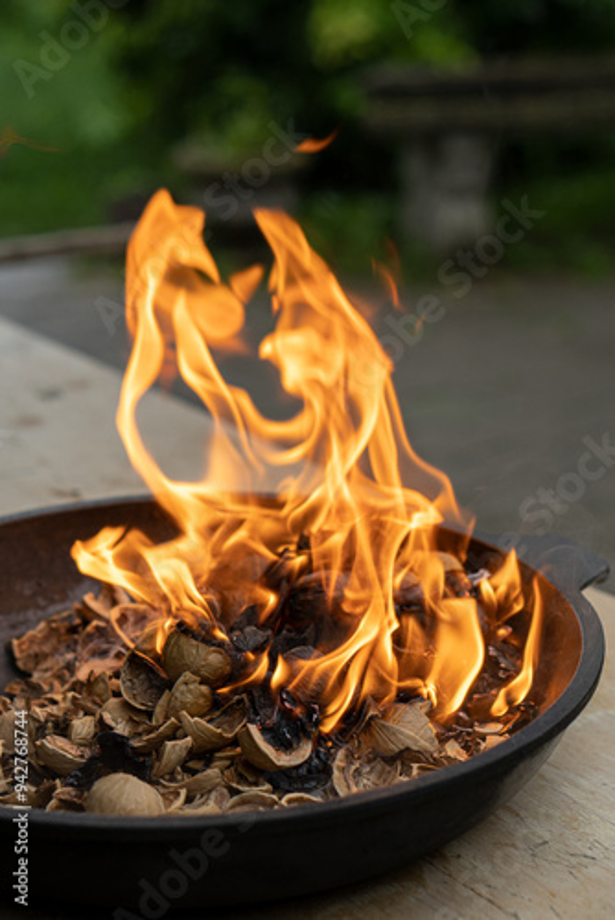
Question: How far is the walnut shell at pixel (124, 797) from the spot at pixel (494, 549)?
1: 0.419 m
2: 0.287 m
Answer: 2

Question: How far is the walnut shell at pixel (124, 797) from where the picture was taken?
1: 0.499 m
2: 0.837 m
Answer: 2

Question: Is the spot at pixel (258, 534) out past 2.5 m from the camera?
1: Yes
2: No
Answer: 2

Question: Checking: how far is the spot at pixel (13, 641) from my camera right now?
1: 0.247 m
2: 0.504 m
3: 1.027 m
Answer: 3

Question: Tell me the distance from the camera to the spot at pixel (494, 549).
1: 1.012 m
2: 0.719 m
3: 2.003 m
4: 1.424 m
Answer: 1

Question: What's the straight distance from the spot at pixel (258, 534) over to the spot at pixel (13, 641)?
1: 0.364 m
2: 0.241 m
3: 0.106 m
4: 0.159 m
Answer: 4

